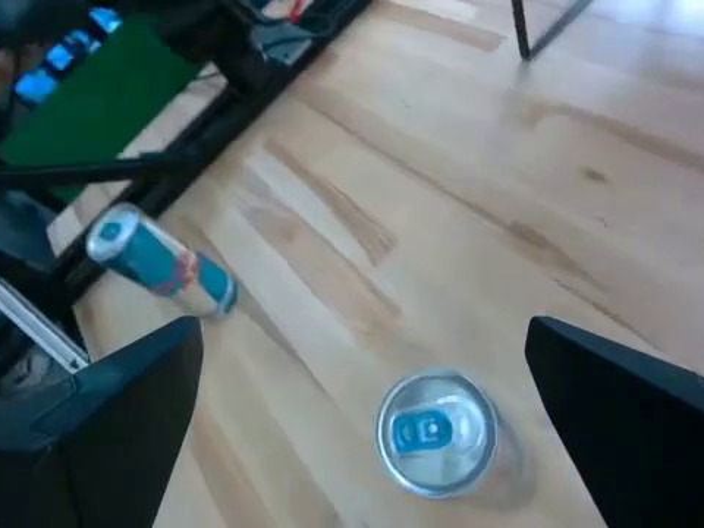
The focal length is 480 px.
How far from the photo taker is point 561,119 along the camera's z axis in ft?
1.31

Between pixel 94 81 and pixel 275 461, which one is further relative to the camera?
pixel 94 81

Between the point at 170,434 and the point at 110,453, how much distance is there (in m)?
0.02

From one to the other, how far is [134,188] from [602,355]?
2.020ft

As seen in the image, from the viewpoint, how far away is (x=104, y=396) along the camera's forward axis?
0.221 feet

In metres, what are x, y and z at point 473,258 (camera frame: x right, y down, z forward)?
(0.094, -0.004, 0.378)

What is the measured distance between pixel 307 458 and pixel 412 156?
27.9 centimetres

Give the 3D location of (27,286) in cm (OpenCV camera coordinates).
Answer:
(-37.1, 2.6, 52.8)

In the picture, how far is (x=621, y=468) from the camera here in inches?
3.20

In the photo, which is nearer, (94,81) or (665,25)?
(665,25)

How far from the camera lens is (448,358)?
13.73 inches

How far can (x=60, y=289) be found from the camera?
1.856 feet

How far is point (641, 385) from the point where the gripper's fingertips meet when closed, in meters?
0.05

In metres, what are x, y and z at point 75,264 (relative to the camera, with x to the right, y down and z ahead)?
(-0.352, 0.001, 0.593)

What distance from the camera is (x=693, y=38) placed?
15.06 inches

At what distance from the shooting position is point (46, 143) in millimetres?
1367

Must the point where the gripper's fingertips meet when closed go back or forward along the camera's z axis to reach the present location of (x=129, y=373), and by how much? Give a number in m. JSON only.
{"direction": "back", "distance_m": 0.035}

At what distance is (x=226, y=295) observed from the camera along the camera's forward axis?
1.473 feet

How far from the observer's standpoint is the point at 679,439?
0.228 ft

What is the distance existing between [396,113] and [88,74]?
1.23m

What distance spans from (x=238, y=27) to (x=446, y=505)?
500mm

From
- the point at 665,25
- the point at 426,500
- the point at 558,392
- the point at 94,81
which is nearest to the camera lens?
the point at 558,392

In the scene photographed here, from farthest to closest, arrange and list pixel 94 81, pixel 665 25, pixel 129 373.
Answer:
pixel 94 81, pixel 665 25, pixel 129 373

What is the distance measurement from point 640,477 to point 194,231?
0.52 metres

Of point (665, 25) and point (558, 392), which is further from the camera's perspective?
point (665, 25)

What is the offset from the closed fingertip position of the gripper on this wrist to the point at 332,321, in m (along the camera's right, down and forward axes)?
(-0.023, 0.031, 0.296)

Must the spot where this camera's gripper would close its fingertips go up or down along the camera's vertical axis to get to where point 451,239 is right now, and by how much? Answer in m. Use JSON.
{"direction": "up", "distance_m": 0.038}
